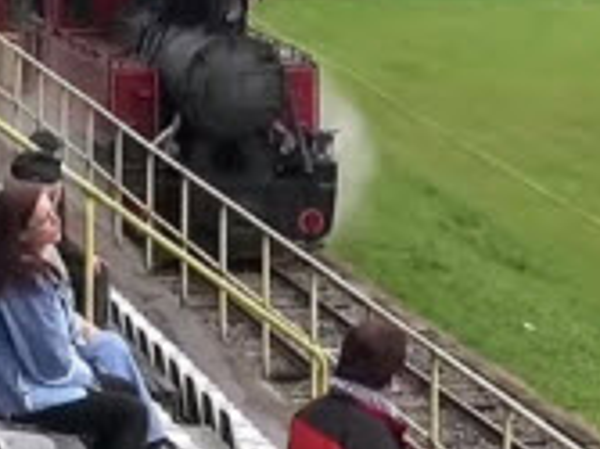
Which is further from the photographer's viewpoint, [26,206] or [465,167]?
[465,167]

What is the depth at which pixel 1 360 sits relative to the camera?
927 centimetres

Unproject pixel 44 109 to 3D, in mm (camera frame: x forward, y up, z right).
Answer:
(27151, 1044, -2316)

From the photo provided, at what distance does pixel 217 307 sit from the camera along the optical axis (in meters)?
22.1

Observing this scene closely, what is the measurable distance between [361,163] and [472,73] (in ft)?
33.9

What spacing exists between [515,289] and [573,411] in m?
4.99

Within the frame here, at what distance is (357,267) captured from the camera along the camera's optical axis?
26.5m

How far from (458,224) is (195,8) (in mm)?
5560

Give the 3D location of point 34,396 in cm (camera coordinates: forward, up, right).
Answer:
(924, -53, -82)

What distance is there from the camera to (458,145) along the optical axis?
35.5 metres

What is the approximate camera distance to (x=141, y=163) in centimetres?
2498

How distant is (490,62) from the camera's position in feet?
143

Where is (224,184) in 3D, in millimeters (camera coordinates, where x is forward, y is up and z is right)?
(24953, 330, -630)

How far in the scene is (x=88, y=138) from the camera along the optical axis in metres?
25.3

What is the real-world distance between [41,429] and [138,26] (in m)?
16.8

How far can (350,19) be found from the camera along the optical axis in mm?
49222

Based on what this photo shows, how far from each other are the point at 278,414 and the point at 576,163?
15603mm

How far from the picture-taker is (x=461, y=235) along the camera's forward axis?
95.6 ft

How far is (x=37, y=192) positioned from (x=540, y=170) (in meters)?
25.1
